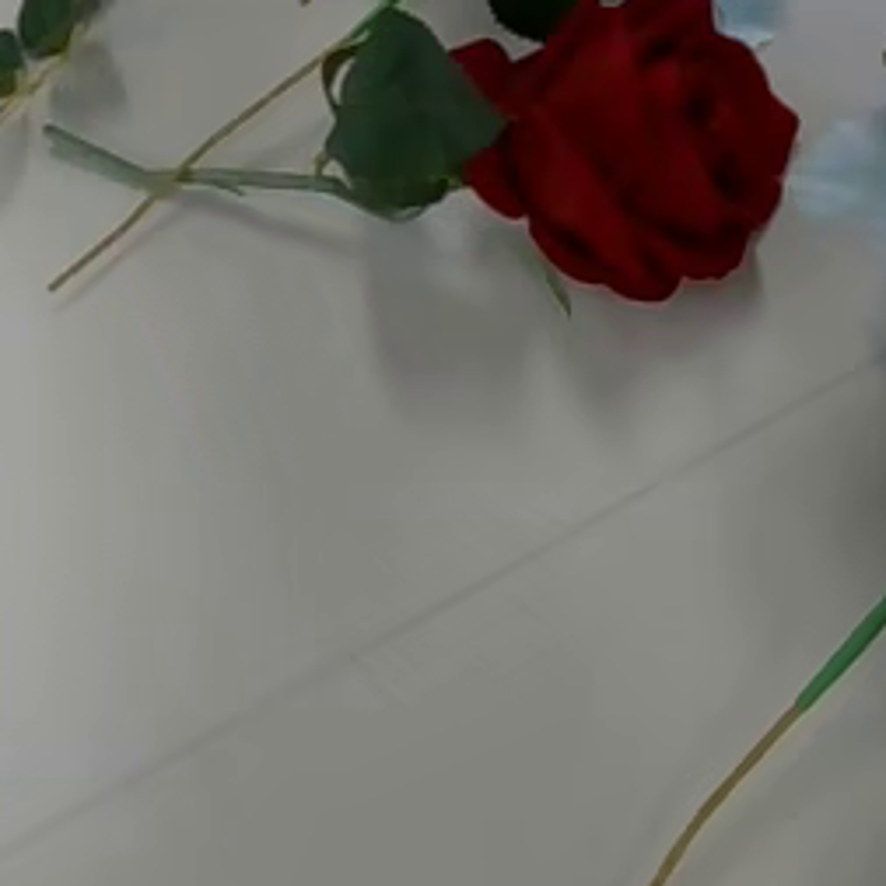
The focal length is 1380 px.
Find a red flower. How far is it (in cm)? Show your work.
Position in the image: (649, 145)
Edge pixels: (492, 206), (768, 85)
Size in pixels = √((768 - 492)² + (206 - 85)²) = 301 px
Real size ≈ 7.7 cm
Depth = focal length · real size / size in pixels = 1380 · 7.7 / 301 = 35.3 cm
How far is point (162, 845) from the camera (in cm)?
39.1
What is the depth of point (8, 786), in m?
0.425
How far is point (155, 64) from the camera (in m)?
0.527
